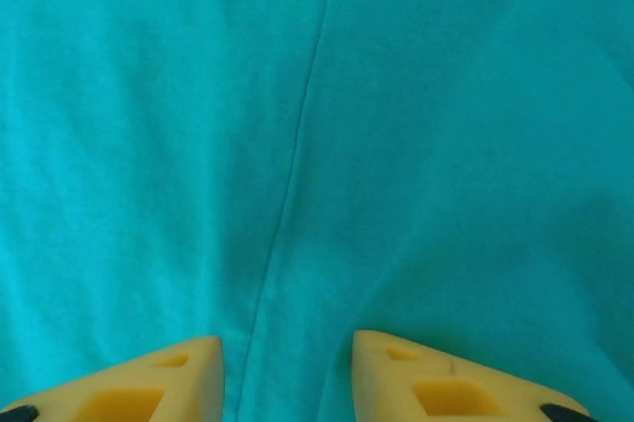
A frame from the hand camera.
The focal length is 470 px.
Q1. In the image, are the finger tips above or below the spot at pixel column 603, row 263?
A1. Below

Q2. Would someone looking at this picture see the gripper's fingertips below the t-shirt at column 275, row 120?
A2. Yes

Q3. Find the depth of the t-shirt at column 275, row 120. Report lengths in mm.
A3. Approx. 122 mm

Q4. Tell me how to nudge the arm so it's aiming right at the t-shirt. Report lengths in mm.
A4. Left by 3 mm, up by 33 mm

